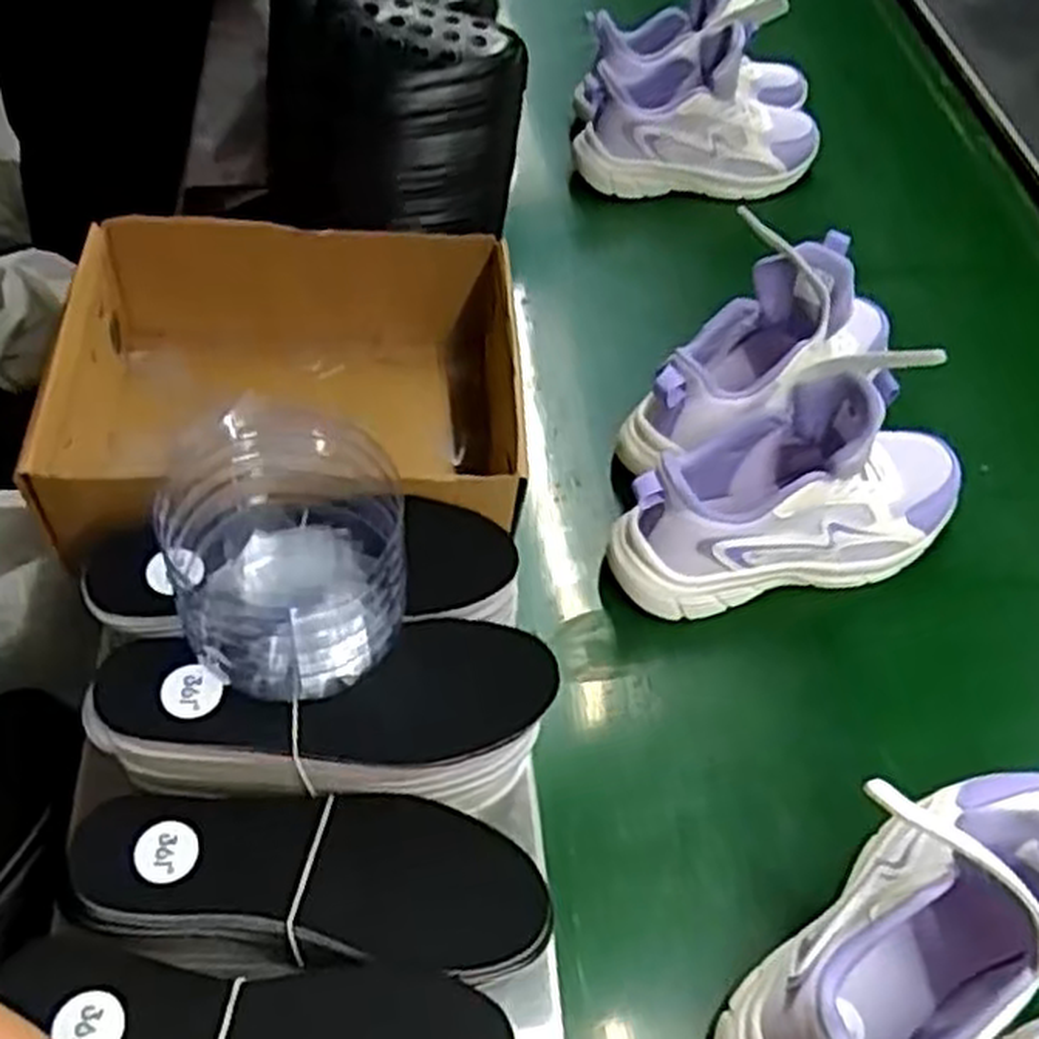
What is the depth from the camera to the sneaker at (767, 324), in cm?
67.8
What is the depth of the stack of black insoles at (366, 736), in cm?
47.2
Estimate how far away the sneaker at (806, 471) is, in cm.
61.6
